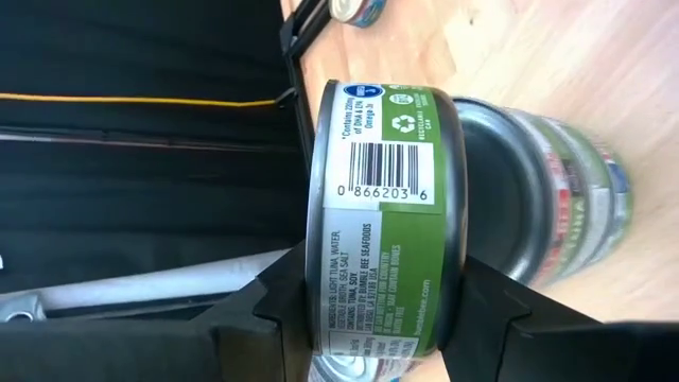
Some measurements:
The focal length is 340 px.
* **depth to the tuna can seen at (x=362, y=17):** 50.2 cm
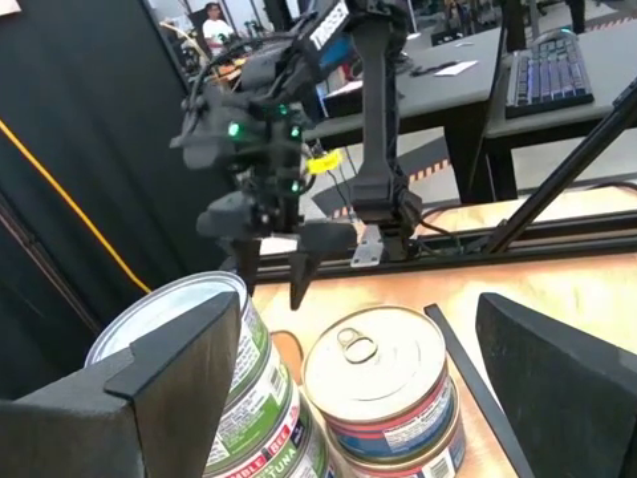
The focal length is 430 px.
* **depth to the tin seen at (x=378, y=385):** 24.1 cm
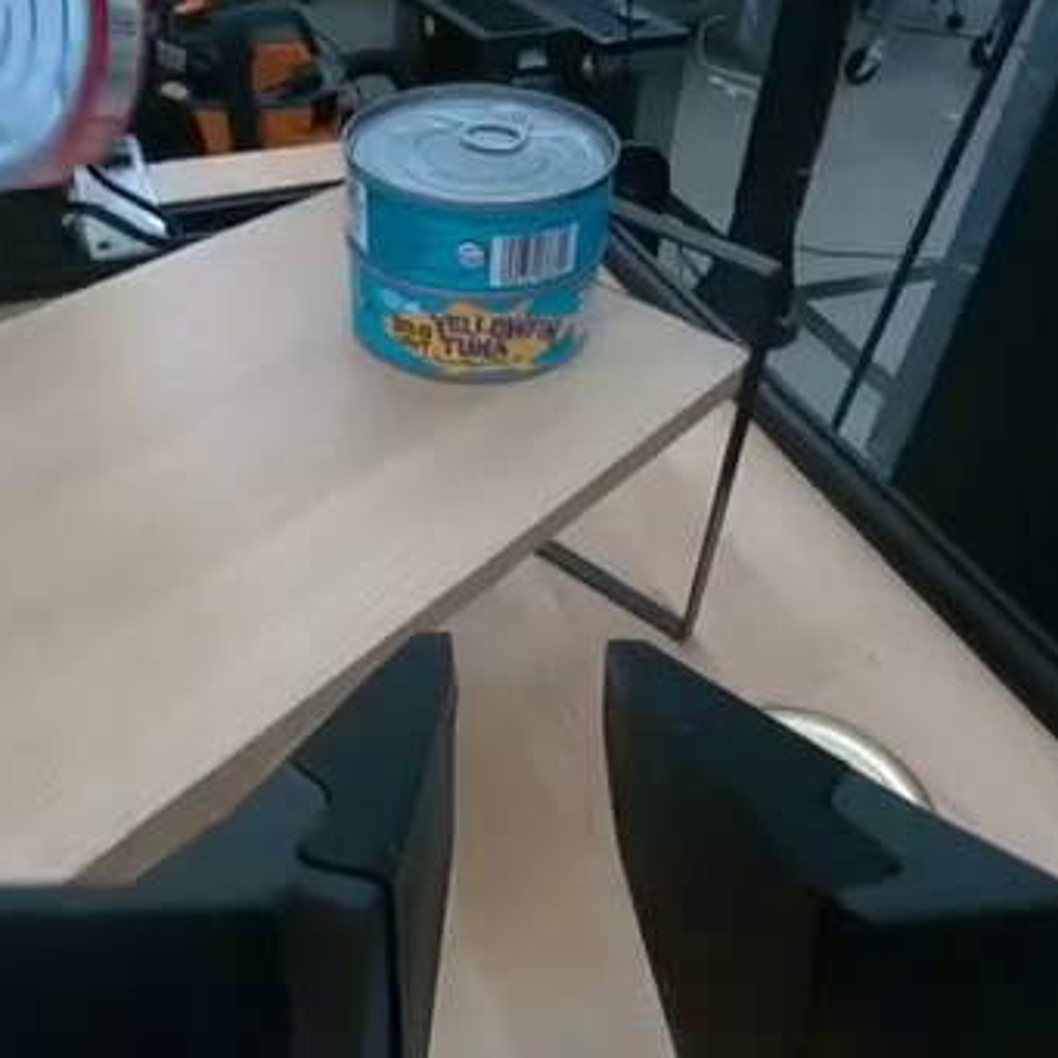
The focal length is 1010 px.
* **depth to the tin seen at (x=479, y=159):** 31.1 cm
